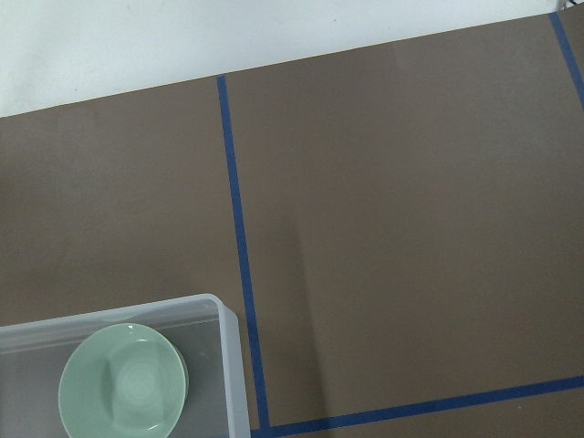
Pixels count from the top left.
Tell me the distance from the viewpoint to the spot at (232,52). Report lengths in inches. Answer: Approximately 23 in.
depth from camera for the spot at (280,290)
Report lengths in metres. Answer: Approximately 0.44 m.
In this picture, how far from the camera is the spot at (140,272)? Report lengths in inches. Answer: Approximately 18 in.
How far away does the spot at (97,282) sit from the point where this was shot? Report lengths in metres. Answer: Approximately 0.46 m.
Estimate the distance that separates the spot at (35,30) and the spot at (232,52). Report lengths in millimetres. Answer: Approximately 309 mm.
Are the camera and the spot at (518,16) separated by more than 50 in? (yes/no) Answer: No.
